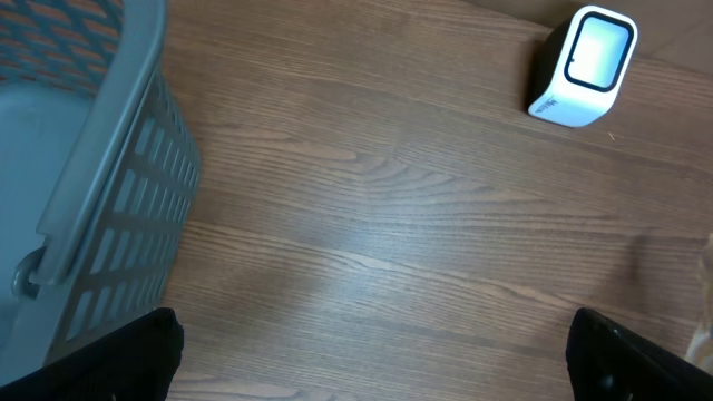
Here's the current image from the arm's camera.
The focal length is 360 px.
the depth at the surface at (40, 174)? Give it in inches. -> I'd estimate 15.0 in.
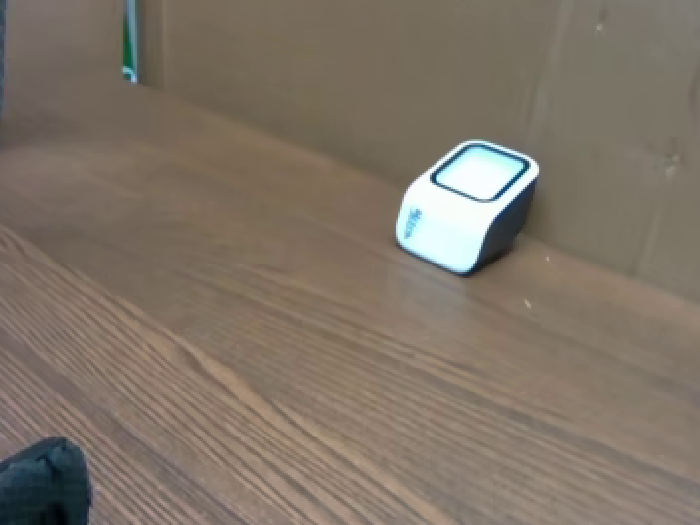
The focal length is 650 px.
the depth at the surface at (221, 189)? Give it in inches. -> I'd estimate 27.0 in.
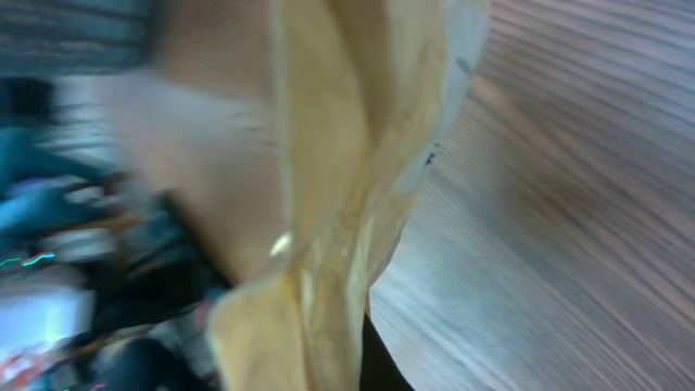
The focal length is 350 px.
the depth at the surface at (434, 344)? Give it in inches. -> I'd estimate 11.9 in.
